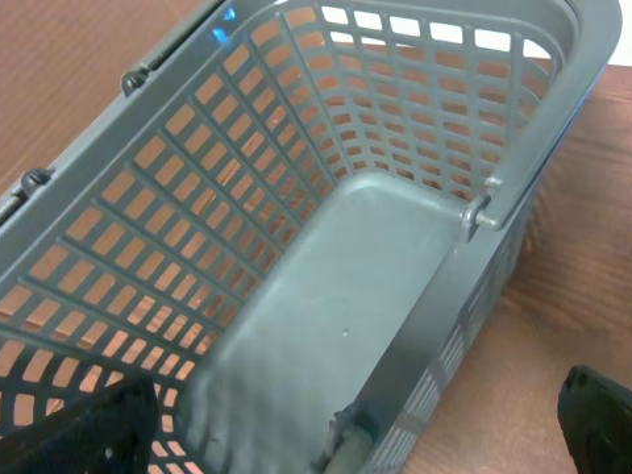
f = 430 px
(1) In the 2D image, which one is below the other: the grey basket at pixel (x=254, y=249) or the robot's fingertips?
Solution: In the 2D image, the robot's fingertips are below the grey basket at pixel (x=254, y=249).
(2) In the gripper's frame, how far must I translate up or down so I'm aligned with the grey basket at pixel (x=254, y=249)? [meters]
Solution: The gripper's vertical error to the grey basket at pixel (x=254, y=249), expressed in its own frame, is 0.144 meters down.
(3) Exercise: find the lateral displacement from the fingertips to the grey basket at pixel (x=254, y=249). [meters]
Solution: 0.111 meters to the left to line up with the grey basket at pixel (x=254, y=249).
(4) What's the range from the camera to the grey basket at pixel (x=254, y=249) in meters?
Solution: I'd estimate 0.466 meters.
